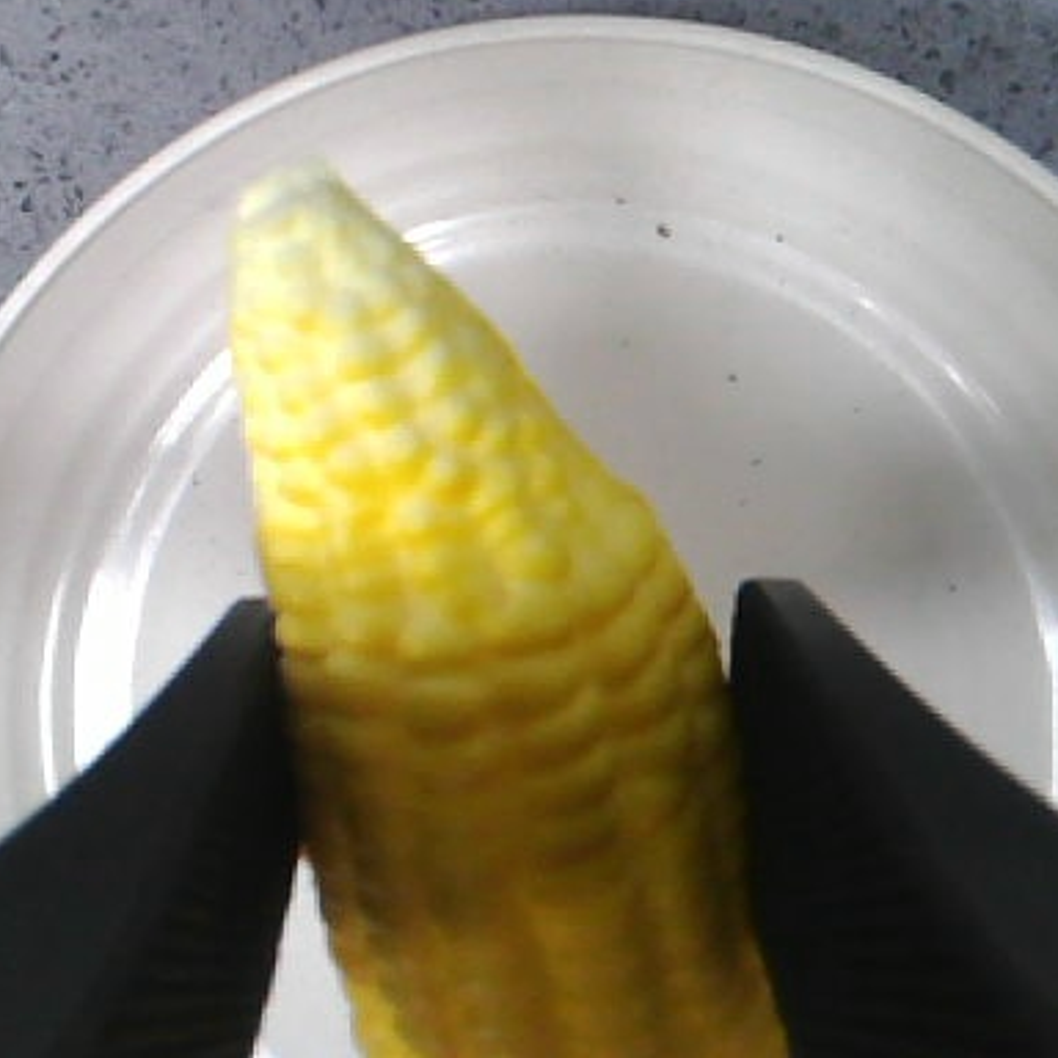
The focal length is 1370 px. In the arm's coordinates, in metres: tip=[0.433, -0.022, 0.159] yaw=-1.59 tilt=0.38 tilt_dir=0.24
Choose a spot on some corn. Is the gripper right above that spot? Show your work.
Corn: at (505, 673)
Spot straight below the gripper: (516, 682)
Gap right in the image: about 0.001 m
Gap up in the image: about 0.006 m
Image right, in the arm's axes = (cos(yaw), sin(yaw)) = (cos(-1.59), sin(-1.59)) = (-0.019, -1.000)
Image up, in the arm's axes = (-sin(yaw), cos(yaw)) = (1.000, -0.019)
Move = gap right * image right + gap up * image up = 0.001 * (-0.019, -1.000) + 0.006 * (1.000, -0.019) = (0.006, -0.001) m
Target = tip + move = (0.433, -0.022) + (0.006, -0.001) = (0.439, -0.023) m
Distance to move = sqrt(0.006^2 + (-0.001)^2) = 0.006 m
Lined up (within 0.02 m)? 0.006 < 0.02, so yes
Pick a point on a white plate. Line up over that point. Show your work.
White plate: at (885, 370)
Spot straight below the gripper: (516, 682)
Gap right in the image: about 0.046 m
Gap up in the image: about 0.026 m
Image right, in the arm's axes = (cos(yaw), sin(yaw)) = (cos(-1.59), sin(-1.59)) = (-0.019, -1.000)
Image up, in the arm's axes = (-sin(yaw), cos(yaw)) = (1.000, -0.019)
Move = gap right * image right + gap up * image up = 0.046 * (-0.019, -1.000) + 0.026 * (1.000, -0.019) = (0.025, -0.046) m
Target = tip + move = (0.433, -0.022) + (0.025, -0.046) = (0.458, -0.068) m
Distance to move = sqrt(0.025^2 + (-0.046)^2) = 0.052 m
Lined up before the move (within 0.02 m)? 0.052 >= 0.02, so no
